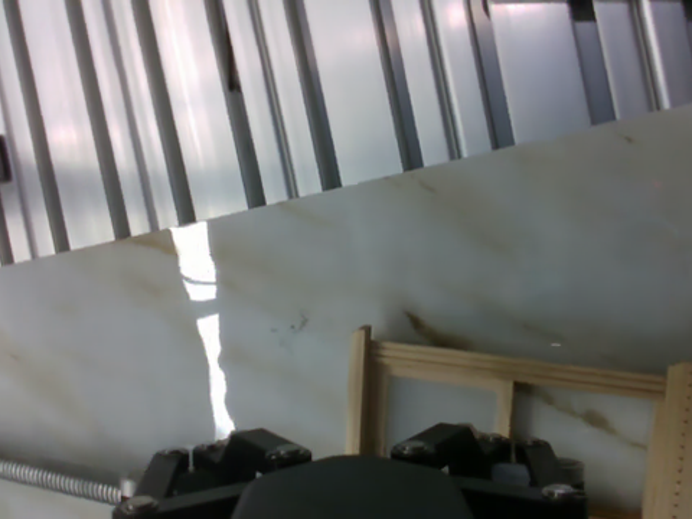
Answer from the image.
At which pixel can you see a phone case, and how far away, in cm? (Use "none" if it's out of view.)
none
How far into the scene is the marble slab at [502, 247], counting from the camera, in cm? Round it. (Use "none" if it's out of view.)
28
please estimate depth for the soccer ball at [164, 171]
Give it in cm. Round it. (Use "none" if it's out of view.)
none
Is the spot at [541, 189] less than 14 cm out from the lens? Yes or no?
no
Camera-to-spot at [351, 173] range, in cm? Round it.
30
